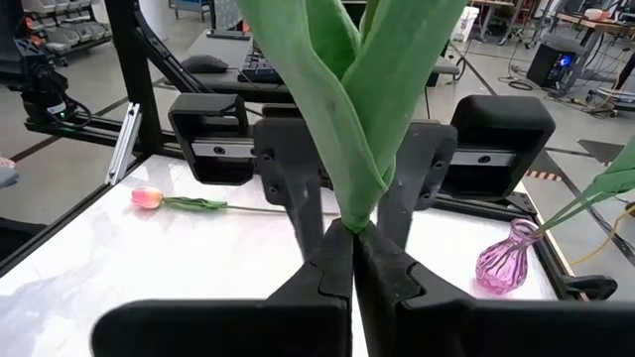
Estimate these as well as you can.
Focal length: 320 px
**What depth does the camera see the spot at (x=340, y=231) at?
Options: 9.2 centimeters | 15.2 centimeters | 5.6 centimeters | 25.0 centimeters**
9.2 centimeters

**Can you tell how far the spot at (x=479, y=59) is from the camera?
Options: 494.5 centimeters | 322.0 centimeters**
494.5 centimeters

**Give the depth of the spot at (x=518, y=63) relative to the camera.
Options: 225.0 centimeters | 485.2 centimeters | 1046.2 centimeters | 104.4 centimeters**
485.2 centimeters

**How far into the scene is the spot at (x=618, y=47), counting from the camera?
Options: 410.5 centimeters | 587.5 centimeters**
410.5 centimeters

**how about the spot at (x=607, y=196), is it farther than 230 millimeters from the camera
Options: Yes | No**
Yes

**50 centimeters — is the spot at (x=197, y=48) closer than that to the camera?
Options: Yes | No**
No

